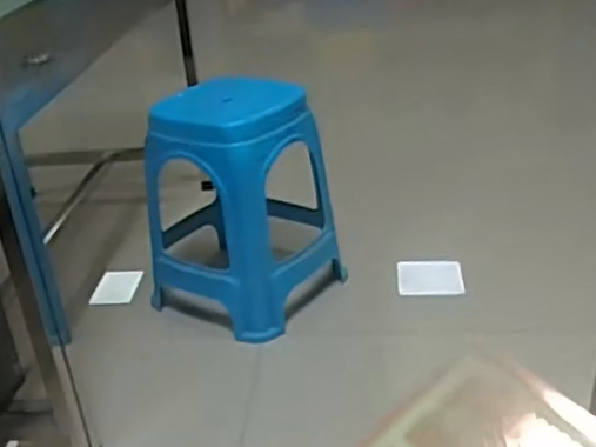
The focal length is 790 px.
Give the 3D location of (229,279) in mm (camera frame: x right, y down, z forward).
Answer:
(-143, 118, 1623)

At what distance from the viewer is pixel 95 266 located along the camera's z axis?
2349 mm

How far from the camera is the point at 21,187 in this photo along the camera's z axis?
3.754 ft

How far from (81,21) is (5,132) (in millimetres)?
341

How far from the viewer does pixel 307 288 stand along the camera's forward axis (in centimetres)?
184.1

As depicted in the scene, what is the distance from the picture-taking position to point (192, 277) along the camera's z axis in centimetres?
167.3

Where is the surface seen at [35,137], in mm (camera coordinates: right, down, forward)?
(-756, -245, 2263)

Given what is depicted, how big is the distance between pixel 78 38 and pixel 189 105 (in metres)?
0.364

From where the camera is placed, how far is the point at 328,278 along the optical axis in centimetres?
188.2

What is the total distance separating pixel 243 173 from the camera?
1.547 m

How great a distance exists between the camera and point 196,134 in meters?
1.577

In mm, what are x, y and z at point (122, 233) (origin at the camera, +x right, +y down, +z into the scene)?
(-544, 34, 2423)

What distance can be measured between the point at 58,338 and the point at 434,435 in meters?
0.976

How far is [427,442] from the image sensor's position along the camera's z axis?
1.067 ft

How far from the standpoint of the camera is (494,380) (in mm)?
338

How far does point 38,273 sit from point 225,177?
0.504m
